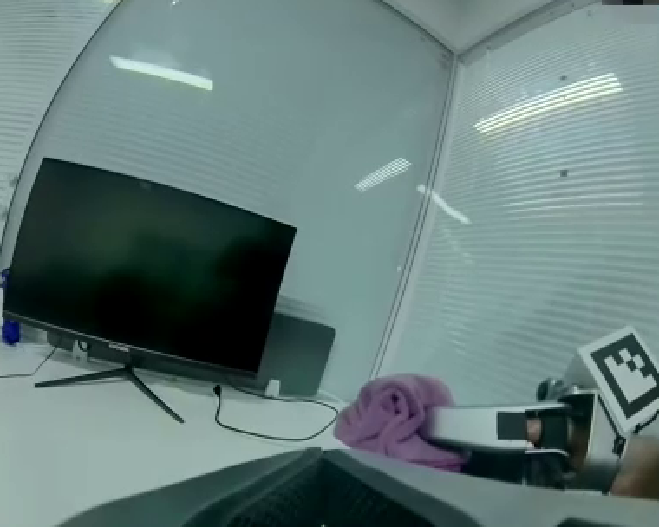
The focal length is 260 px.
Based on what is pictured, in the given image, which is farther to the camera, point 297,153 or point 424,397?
point 297,153

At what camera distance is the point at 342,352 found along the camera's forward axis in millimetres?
846

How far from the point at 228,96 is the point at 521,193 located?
34.88 inches

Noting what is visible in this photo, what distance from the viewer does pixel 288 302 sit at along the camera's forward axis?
2.571 ft

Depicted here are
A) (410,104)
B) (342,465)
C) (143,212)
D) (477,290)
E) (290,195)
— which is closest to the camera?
(342,465)

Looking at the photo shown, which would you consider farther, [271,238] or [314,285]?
[314,285]

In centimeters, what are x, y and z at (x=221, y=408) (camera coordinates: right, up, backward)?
(-27.0, -34.5, -54.4)

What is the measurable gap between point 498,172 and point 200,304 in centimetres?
92.5

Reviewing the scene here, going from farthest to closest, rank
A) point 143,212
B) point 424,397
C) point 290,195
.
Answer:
point 290,195
point 143,212
point 424,397

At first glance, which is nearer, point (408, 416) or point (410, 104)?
point (408, 416)

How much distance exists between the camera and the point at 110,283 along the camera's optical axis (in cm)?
45.6

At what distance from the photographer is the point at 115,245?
468 millimetres

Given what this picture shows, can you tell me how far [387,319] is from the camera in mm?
917

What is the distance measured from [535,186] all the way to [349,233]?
1.867 ft

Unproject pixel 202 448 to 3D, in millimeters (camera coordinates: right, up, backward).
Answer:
(-244, -334, -378)

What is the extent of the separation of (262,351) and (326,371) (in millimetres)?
333

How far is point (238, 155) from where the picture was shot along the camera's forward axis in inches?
29.14

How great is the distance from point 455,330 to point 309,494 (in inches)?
29.58

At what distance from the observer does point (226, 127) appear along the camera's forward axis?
72.8 cm

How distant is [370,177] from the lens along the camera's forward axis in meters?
0.903

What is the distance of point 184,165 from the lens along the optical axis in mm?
683

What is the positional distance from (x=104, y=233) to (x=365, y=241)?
2.376 ft

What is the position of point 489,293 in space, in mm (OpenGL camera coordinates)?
(445, -68, -663)
